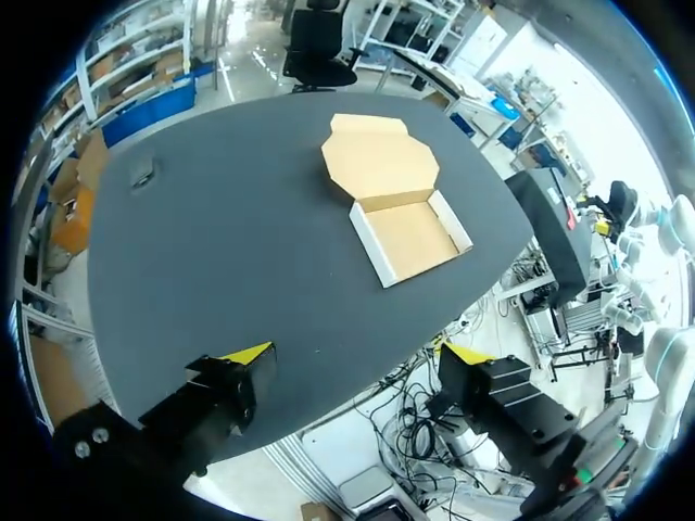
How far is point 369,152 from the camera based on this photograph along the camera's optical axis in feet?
1.26

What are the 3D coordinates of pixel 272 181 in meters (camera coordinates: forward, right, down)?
(0.371, -0.155, -0.157)

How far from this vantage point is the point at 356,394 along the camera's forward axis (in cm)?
29.3

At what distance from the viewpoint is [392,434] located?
2.789ft

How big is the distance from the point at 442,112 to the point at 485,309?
1.26 meters

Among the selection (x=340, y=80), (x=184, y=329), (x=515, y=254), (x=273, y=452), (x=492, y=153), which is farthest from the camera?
(x=492, y=153)

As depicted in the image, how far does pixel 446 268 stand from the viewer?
1.388ft

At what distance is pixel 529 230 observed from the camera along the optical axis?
24.49 inches

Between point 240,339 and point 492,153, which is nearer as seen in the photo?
point 240,339

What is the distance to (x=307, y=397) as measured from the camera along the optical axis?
10.67 inches

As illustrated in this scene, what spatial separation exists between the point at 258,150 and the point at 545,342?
2.07m

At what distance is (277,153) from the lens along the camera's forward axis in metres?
0.40

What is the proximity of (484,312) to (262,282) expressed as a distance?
1.51m

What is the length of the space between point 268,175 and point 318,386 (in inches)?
14.35

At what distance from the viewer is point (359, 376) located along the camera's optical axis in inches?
11.96

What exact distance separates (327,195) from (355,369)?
295 mm

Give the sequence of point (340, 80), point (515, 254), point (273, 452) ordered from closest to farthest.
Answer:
point (515, 254) < point (273, 452) < point (340, 80)

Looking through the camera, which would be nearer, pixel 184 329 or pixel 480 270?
pixel 184 329

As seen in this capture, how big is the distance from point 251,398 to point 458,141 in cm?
87.6

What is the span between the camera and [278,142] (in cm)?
41.0

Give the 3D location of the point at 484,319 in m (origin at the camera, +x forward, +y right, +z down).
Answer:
(1.366, 0.869, 0.349)

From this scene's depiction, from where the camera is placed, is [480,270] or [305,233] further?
[480,270]

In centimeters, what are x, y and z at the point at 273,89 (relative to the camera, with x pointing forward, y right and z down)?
(159.8, -82.4, -174.6)
